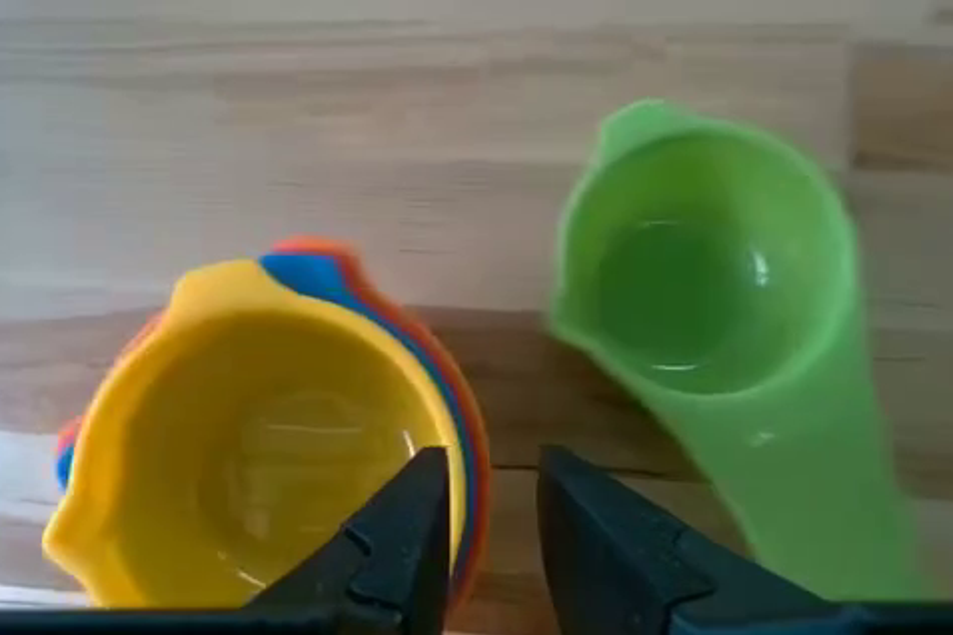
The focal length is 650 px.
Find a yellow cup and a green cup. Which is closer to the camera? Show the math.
Yellow cup: pixel (268, 408), depth ≈ 14.7 cm
Green cup: pixel (708, 292), depth ≈ 17.3 cm
Depths: 14.7 < 17.3
Closer: yellow cup
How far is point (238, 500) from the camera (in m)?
0.146
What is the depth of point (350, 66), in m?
0.195
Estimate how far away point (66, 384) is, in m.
0.192
